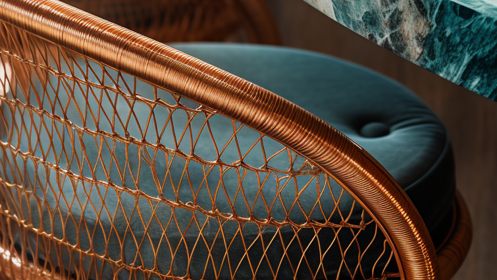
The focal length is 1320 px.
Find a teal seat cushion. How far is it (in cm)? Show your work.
Location: (185, 184)
Edge pixels: (2, 178), (451, 178)
Apparent span = 451 − 2 = 449 px
Physical span ≈ 37.8 cm
Depth = focal length × physical span / apparent span = 1320 × 37.8 / 449 = 111.1 cm
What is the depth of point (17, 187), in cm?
112.0
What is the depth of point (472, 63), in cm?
98.9
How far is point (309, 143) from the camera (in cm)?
102.5
